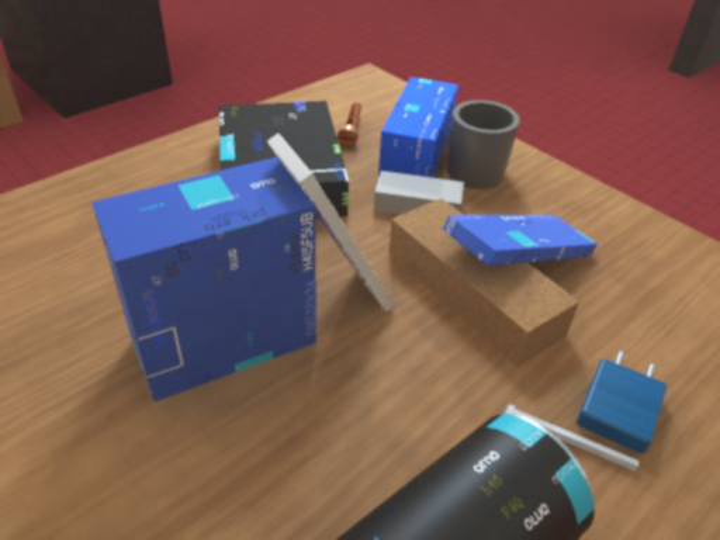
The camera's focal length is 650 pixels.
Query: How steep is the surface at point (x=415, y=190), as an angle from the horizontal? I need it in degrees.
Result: 2
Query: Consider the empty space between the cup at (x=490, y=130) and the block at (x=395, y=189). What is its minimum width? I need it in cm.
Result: 2.0
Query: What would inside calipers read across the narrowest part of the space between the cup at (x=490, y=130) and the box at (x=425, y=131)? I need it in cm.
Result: 0.7
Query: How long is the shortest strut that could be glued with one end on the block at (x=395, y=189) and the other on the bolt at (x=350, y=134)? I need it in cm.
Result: 6.7
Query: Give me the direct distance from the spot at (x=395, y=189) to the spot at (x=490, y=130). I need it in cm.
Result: 8.8
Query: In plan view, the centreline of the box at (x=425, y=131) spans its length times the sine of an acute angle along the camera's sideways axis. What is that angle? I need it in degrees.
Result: 14
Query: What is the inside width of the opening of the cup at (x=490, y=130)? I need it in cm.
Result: 4.5
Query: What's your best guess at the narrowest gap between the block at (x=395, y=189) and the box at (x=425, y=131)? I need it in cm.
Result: 1.4
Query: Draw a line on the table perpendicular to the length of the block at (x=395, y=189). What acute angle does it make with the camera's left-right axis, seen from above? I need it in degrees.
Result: 81
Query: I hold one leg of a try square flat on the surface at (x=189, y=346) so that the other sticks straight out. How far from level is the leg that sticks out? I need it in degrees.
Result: 0
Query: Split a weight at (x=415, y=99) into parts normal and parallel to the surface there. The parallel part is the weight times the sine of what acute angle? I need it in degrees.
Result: 0
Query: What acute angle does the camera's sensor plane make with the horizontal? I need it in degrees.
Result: 48
